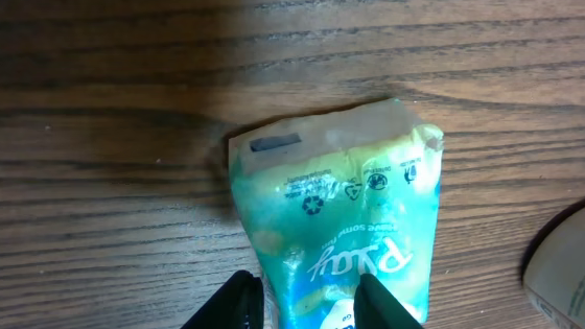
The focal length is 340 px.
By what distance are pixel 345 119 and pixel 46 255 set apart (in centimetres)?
9.3

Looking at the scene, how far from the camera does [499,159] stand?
12.3 cm

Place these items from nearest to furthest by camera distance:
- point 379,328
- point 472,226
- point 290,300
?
point 379,328
point 290,300
point 472,226

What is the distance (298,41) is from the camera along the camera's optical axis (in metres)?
0.09

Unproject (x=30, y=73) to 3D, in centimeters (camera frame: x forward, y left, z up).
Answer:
(7.8, 5.8, 2.0)

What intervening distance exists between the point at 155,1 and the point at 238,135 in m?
0.04

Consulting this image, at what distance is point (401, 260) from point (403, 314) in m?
0.03

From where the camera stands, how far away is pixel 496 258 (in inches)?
5.89

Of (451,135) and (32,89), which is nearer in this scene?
(32,89)

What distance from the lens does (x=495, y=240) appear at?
0.14m

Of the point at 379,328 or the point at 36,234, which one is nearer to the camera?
the point at 379,328

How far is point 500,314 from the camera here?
0.17 m

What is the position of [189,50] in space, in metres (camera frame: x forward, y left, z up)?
(0.083, 0.025, 0.027)

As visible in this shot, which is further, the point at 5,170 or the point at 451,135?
the point at 451,135

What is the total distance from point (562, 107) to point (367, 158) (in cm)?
9.1

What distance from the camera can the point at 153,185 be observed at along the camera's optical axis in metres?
0.10

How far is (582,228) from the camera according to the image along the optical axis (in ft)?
0.45

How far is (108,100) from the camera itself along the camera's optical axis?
0.275 ft

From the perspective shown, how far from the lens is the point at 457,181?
0.12 meters

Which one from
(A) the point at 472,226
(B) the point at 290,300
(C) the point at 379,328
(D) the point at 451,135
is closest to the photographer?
(C) the point at 379,328

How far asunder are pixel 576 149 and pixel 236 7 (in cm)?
13.9

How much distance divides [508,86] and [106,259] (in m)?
0.14

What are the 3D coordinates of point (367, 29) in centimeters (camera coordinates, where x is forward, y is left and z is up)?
(9.0, -2.0, 3.6)
